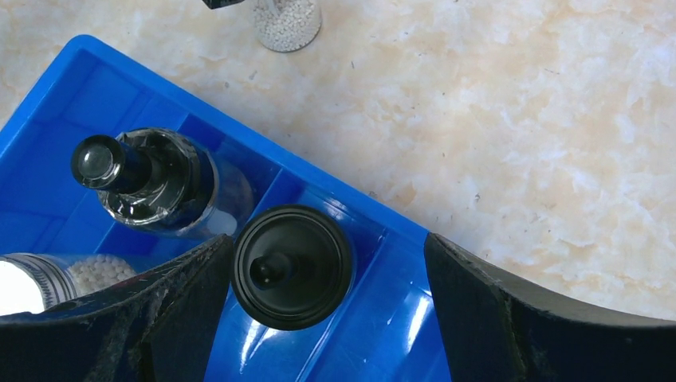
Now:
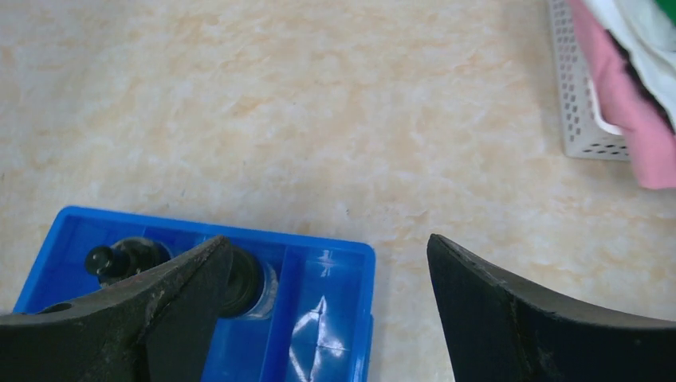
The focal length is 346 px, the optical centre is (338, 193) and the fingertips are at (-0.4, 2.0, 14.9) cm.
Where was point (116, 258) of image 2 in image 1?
[128, 163]
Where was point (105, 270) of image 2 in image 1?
[105, 182]
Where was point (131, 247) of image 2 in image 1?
[156, 147]
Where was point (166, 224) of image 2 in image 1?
[214, 118]
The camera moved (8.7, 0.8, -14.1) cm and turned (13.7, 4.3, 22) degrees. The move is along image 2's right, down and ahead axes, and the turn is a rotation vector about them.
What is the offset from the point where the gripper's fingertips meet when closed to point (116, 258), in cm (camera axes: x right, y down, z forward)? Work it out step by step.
In image 1: (128, 163)
Lens distortion: small
Corrected for the turn = (128, 163) rotated by (-13.7, -4.3, -22) degrees = (103, 339)
Disparity in y = 339 - 258 = 81 px
Pixels from centre = 339 - 193 = 146 px
Depth = (focal length * move down - pixels from centre * move ahead) / disparity = (346 * 0.8 - 146 * (-14.1)) / 81 = (276.8 - (-2058.6)) / 81 = 2335.4 / 81 = 28.8 cm
Right of the camera: about -18.7 cm
Down from the camera: about 5.5 cm
From the fingertips = (right, down, depth) - fingertips = (-18.7, 5.5, 28.8) - (-0.4, 2.0, 14.9) = (-18.3, 3.5, 13.9) cm
Between the fingers? no
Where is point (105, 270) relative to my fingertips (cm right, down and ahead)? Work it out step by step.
In image 1: (105, 182)
Lens distortion: small
Corrected for the turn = (105, 182) rotated by (-13.7, -4.3, -22) degrees = (83, 370)
Disparity in y = 370 - 270 = 100 px
Pixels from centre = 370 - 193 = 177 px
Depth = (focal length * move down - pixels from centre * move ahead) / disparity = (346 * 0.8 - 177 * (-14.1)) / 100 = (276.8 - (-2495.7)) / 100 = 2772.5 / 100 = 27.7 cm
Right of the camera: about -18.9 cm
Down from the camera: about 6.3 cm
From the fingertips = (right, down, depth) - fingertips = (-18.9, 6.3, 27.7) - (-0.4, 2.0, 14.9) = (-18.5, 4.3, 12.8) cm
Between the fingers? no
